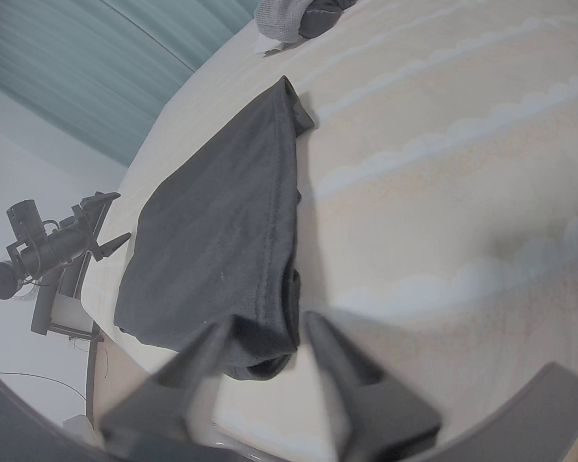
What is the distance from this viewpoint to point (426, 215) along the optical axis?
9.0 cm

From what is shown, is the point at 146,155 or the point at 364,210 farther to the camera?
the point at 146,155

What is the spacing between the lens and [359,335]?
8.9 centimetres

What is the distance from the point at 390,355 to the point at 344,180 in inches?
3.82

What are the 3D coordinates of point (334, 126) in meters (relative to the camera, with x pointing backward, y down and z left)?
(-0.146, -0.079, -0.037)

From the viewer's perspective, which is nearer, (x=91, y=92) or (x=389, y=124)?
(x=389, y=124)

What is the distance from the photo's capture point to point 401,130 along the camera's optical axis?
11.2 cm

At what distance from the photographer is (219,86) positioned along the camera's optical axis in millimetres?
400

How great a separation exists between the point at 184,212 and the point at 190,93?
2.368ft

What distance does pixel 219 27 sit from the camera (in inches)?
35.77

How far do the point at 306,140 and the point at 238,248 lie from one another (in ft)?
0.342

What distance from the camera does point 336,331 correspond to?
95mm

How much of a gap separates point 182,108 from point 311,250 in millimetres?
761

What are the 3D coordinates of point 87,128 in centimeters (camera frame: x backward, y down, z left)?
(-135.1, -104.5, 209.1)

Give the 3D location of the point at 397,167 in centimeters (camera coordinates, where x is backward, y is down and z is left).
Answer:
(-10.7, -3.5, -6.2)

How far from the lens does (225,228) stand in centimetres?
16.9

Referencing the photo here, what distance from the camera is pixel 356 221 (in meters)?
0.111

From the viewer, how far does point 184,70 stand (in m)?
1.137

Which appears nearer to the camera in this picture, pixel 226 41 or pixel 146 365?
pixel 146 365

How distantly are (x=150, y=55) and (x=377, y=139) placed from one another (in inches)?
71.60

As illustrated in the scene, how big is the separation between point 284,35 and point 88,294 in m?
0.938

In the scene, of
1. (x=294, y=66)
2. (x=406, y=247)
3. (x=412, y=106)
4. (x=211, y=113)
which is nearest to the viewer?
(x=406, y=247)

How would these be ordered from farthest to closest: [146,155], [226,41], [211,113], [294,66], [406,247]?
1. [226,41]
2. [146,155]
3. [211,113]
4. [294,66]
5. [406,247]
